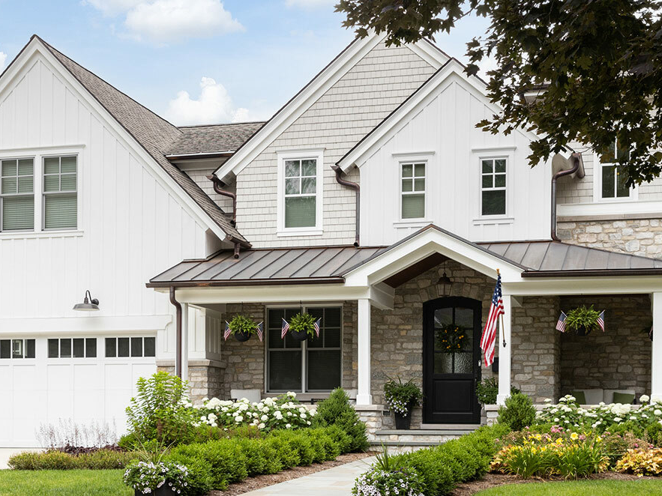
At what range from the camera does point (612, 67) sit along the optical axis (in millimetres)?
8271

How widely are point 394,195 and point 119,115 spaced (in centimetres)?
589

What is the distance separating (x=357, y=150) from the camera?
18.4 meters

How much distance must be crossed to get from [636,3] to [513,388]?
31.0ft

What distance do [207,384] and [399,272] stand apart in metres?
4.14

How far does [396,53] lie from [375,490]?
11.7 meters

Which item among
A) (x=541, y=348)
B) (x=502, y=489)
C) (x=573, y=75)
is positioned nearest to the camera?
(x=573, y=75)

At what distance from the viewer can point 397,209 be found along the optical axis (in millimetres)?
18354

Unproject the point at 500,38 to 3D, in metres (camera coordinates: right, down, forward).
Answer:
(1.50, -1.86, 8.60)

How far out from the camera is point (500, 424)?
1498 centimetres

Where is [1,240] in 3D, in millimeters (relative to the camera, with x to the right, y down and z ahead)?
(-6535, -141, 18970)

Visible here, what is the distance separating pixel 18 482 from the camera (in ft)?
37.0

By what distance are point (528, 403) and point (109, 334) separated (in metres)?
8.11

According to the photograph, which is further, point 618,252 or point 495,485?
point 618,252

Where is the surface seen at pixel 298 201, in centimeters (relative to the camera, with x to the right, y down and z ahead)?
(-66, -92, 1925)

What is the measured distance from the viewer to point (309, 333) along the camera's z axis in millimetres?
17730

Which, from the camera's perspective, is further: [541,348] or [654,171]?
[541,348]

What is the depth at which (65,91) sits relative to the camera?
19.1 m

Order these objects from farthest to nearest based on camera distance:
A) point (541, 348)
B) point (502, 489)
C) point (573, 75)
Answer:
point (541, 348) > point (502, 489) > point (573, 75)

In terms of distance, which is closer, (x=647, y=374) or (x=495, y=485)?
(x=495, y=485)

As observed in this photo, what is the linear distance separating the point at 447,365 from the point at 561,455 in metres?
6.47

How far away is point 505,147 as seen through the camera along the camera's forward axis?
58.7 ft

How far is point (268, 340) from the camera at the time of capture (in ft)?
61.9
